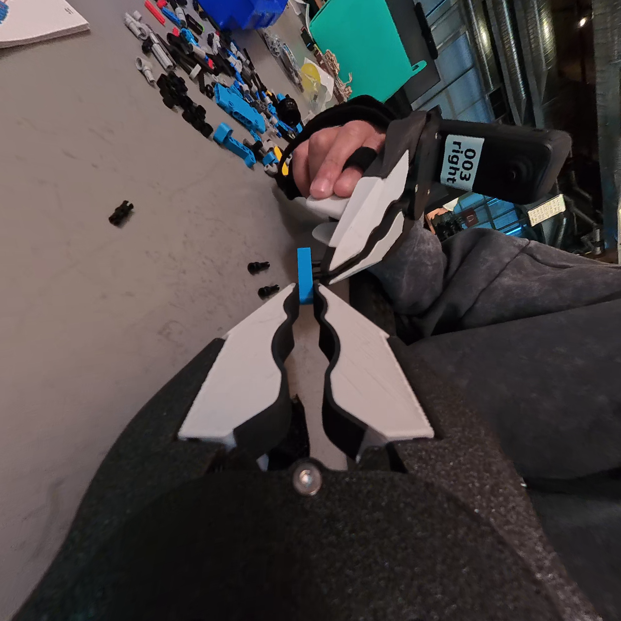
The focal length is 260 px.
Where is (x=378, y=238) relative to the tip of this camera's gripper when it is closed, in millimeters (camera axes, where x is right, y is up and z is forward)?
(48, 36, 30)

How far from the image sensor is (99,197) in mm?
133

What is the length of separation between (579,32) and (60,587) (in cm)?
587.8

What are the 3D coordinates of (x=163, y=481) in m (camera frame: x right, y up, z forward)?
(-0.031, -0.036, 0.054)

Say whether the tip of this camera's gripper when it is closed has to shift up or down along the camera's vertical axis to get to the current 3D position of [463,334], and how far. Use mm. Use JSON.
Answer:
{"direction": "down", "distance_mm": 48}

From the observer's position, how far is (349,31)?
98.7 cm

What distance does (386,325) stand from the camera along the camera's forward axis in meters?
0.343

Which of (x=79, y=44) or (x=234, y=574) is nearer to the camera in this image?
(x=234, y=574)

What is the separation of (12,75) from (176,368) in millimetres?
157

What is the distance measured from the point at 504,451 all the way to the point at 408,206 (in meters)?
0.267

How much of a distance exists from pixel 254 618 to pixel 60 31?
266 mm

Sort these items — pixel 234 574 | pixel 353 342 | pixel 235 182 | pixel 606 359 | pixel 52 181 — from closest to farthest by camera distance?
pixel 234 574 < pixel 353 342 < pixel 52 181 < pixel 235 182 < pixel 606 359

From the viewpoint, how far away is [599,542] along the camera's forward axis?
205 mm

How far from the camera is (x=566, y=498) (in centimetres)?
23.1

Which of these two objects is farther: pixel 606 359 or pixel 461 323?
pixel 461 323

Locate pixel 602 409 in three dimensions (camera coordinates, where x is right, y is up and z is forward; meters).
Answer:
(0.278, -0.095, 0.248)

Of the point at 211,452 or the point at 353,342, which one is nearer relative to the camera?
the point at 211,452

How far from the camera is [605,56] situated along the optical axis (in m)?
2.452

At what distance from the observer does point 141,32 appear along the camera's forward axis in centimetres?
20.3

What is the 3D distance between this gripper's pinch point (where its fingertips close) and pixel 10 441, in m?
0.130

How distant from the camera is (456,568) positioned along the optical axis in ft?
0.134

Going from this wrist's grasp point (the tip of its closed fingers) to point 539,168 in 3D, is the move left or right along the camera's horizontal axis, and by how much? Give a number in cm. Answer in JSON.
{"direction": "right", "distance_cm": 15.0}

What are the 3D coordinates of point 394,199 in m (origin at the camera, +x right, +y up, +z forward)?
(0.057, 0.075, 0.176)

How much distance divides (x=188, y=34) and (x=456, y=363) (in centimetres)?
46.5

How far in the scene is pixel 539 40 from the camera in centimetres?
359.2

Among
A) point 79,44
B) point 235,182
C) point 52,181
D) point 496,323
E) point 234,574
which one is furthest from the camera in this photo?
point 496,323

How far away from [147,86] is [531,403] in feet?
1.476
